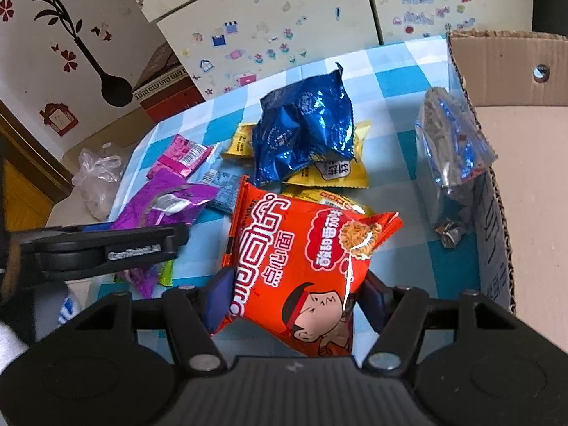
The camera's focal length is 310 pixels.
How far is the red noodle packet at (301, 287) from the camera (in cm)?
13.7
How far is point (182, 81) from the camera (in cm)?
56.5
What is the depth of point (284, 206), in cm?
14.4
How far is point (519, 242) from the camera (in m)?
0.161
